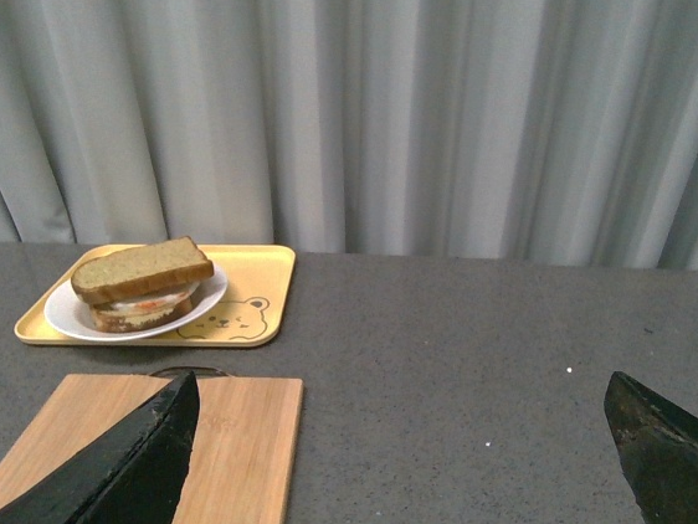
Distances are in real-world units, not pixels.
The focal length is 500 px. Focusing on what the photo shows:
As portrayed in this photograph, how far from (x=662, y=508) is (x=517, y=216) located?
0.681 metres

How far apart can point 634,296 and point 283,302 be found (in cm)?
45.9

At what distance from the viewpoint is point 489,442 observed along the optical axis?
1.424 feet

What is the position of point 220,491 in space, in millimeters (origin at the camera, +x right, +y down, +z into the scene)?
(-98, 175, 372)

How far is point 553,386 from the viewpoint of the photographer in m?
0.497

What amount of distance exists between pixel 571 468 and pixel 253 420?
27.5 cm

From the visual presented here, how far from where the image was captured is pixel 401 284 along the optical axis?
2.234ft

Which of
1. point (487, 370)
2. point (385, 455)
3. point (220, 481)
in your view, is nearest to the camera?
point (220, 481)

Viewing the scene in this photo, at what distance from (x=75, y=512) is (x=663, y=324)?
67.3 centimetres

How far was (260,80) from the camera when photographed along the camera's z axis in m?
0.658

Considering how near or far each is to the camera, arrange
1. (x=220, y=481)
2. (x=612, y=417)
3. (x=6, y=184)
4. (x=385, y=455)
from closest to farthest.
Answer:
(x=612, y=417) → (x=220, y=481) → (x=385, y=455) → (x=6, y=184)

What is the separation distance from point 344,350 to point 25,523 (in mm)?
494

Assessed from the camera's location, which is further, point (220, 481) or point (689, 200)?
point (689, 200)

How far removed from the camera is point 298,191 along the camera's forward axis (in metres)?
0.731

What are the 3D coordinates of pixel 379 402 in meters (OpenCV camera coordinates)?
(0.030, 0.137, 0.478)

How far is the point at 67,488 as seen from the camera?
0.219 ft

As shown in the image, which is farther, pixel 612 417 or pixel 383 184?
pixel 383 184

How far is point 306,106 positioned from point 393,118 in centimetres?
11.7

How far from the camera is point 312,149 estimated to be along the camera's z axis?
2.240 ft

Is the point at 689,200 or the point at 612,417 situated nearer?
the point at 612,417

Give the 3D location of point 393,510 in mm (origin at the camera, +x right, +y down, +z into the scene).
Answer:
(34, 192, 375)

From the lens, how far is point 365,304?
2.092ft

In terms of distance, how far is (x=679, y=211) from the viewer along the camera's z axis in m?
0.709
